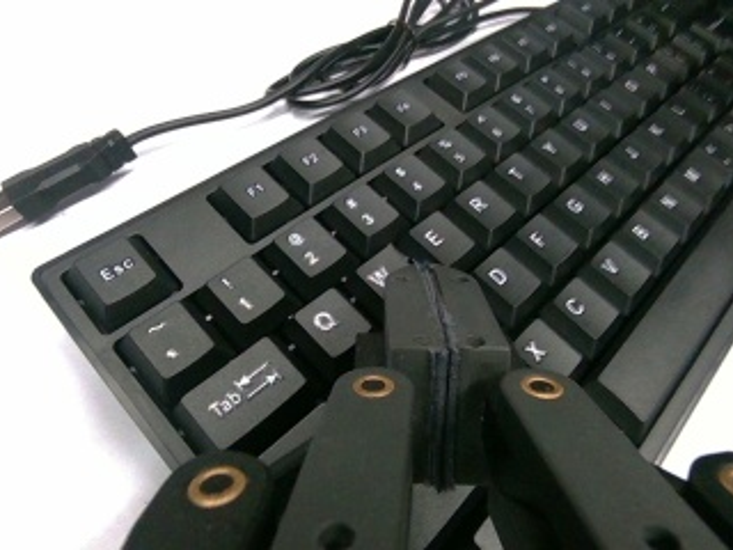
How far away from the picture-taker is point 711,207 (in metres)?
0.16

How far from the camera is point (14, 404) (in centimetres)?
11.4

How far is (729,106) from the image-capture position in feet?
0.63

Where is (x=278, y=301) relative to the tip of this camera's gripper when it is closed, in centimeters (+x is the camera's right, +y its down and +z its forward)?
(-3.3, -0.2, 0.1)

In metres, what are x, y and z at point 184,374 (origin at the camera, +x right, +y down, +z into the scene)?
(-0.037, 0.021, 0.103)

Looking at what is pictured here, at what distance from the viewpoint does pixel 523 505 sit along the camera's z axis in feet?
0.21

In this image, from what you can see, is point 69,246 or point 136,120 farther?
point 136,120

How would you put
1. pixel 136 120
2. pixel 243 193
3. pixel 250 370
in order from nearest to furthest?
1. pixel 250 370
2. pixel 243 193
3. pixel 136 120

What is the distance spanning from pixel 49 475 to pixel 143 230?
0.188 feet

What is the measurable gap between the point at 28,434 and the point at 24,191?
0.214ft

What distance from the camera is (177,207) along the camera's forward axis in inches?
5.03

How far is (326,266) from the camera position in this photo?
12.0 centimetres

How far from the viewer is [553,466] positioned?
0.180 feet

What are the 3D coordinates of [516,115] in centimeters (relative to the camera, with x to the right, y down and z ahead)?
(5.0, -5.3, 16.4)

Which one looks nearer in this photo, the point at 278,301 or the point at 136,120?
the point at 278,301

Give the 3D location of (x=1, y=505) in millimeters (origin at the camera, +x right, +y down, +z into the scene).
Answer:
(-74, 47, 103)

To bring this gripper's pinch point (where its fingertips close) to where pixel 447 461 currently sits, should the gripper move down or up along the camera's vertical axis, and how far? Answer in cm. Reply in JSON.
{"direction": "down", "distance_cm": 2.2}

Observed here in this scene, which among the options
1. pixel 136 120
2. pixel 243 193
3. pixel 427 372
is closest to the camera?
pixel 427 372

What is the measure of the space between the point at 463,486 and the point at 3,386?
0.11 meters

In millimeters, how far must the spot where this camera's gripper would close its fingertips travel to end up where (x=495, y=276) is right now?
25

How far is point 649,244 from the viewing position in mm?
141

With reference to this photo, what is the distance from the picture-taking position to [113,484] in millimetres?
107

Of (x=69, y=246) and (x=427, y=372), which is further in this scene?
(x=69, y=246)

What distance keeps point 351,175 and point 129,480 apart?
0.09 m

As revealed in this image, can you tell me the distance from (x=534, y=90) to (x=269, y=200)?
0.346ft

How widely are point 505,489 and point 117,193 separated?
0.14 m

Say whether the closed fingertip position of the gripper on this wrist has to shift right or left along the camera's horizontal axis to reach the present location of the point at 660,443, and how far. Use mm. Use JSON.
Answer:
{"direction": "right", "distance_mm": 55}
